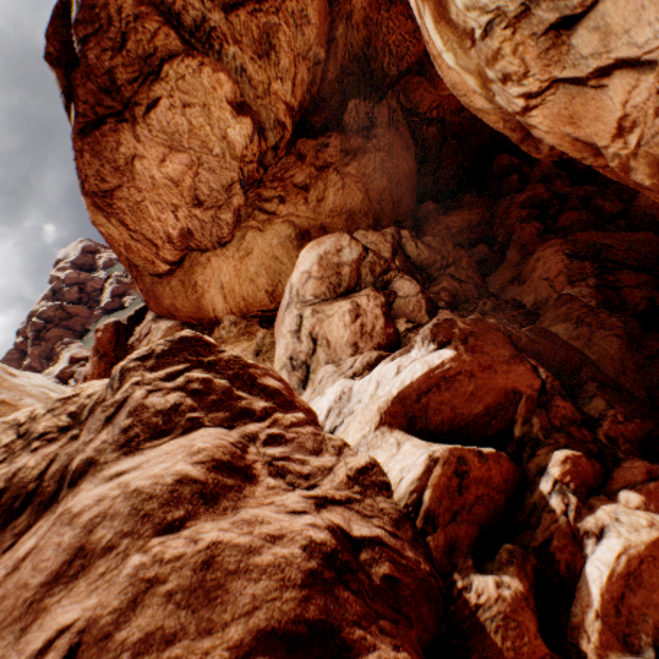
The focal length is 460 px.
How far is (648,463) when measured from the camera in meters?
11.9

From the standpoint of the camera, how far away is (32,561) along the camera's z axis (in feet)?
34.5

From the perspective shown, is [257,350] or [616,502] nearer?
[616,502]

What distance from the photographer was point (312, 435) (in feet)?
47.8

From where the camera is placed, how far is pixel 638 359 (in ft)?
64.6

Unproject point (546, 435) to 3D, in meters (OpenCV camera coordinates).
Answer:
(6.39, 3.09, 13.22)

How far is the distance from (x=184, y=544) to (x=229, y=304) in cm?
2521

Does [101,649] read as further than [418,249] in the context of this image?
No

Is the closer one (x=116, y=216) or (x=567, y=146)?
(x=567, y=146)

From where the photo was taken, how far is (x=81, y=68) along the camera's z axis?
27287mm

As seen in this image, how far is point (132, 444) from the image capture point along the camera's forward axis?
13.1 metres

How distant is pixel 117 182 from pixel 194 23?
10179 millimetres

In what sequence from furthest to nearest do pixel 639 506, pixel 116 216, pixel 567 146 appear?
pixel 116 216 > pixel 567 146 > pixel 639 506

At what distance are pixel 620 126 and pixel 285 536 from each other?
1171 centimetres

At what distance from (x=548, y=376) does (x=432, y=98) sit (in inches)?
1064

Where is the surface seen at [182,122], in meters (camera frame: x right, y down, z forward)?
(-8.10, -11.64, 26.03)

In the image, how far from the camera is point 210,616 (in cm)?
849

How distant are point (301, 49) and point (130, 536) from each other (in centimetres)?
2669

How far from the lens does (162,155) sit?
89.6 feet

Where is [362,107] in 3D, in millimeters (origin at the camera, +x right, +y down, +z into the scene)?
(2522, -16632, 33781)

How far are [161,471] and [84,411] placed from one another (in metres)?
5.65

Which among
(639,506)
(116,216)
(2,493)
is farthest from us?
(116,216)

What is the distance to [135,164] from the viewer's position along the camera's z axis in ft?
90.2
